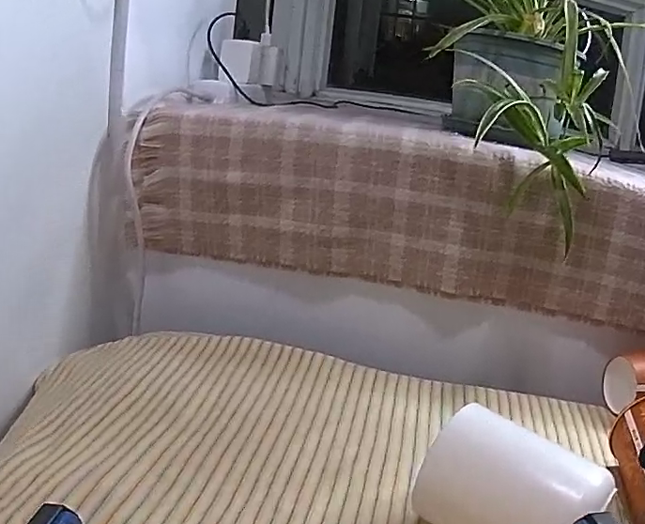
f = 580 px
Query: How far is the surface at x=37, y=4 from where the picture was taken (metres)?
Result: About 0.376 metres.
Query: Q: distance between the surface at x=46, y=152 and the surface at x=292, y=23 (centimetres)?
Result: About 83.9 centimetres.
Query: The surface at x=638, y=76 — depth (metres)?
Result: About 1.087 metres.
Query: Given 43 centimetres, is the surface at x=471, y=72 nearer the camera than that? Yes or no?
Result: No.
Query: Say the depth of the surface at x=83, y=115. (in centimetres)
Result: About 47.4 centimetres.
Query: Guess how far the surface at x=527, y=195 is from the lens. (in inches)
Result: About 18.5 inches.
